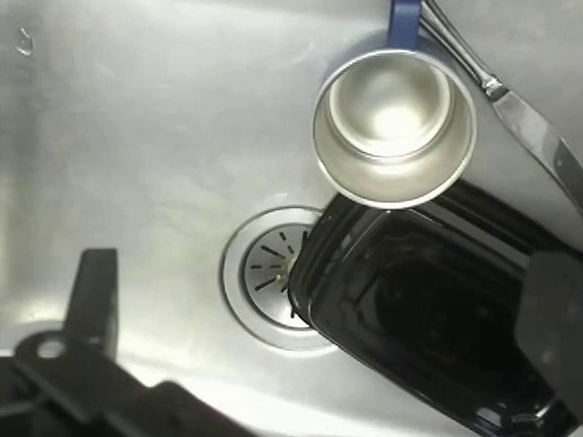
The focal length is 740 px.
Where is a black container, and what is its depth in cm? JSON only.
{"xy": [406, 274], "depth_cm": 48.4}
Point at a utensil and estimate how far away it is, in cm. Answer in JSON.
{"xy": [523, 120], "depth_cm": 47.7}
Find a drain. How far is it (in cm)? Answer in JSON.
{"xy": [262, 251], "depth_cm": 55.2}
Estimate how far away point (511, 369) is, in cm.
48.0
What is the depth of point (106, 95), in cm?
54.5
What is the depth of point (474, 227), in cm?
47.3
